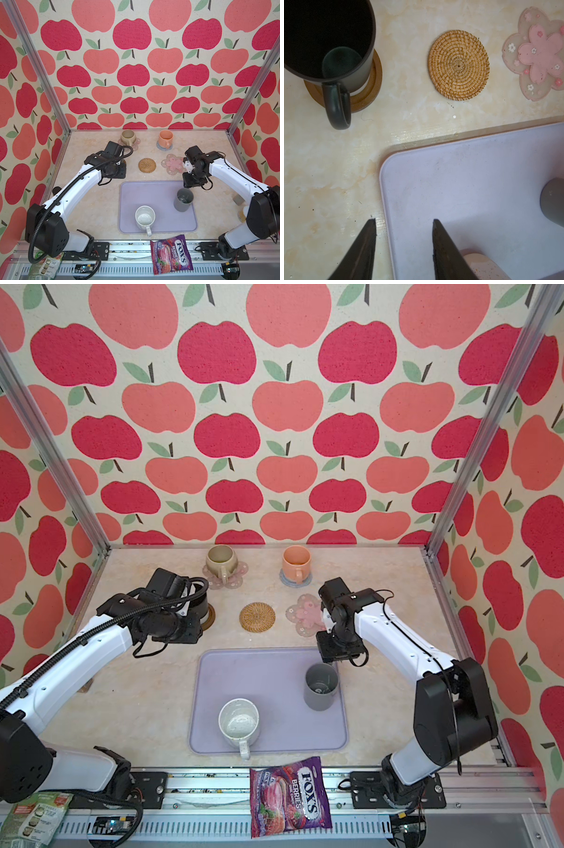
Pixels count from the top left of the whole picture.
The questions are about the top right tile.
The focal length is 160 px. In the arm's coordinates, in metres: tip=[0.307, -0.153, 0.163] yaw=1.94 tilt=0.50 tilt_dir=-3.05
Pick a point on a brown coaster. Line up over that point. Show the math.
Brown coaster: at (372, 87)
Where the gripper would land: (387, 173)
Offset right in the image: about -0.023 m
Offset up in the image: about 0.121 m
Image right, in the arm's axes = (cos(yaw), sin(yaw)) = (cos(1.94), sin(1.94)) = (-0.361, 0.933)
Image up, in the arm's axes = (-sin(yaw), cos(yaw)) = (-0.933, -0.361)
Move = offset right * image right + offset up * image up = -0.023 * (-0.361, 0.933) + 0.121 * (-0.933, -0.361) = (-0.105, -0.065) m
Target = tip + move = (0.307, -0.153) + (-0.105, -0.065) = (0.202, -0.218) m
Distance to move = sqrt((-0.105)^2 + (-0.065)^2) = 0.123 m
Lined up already (within 0.02 m)? 0.123 >= 0.02, so no
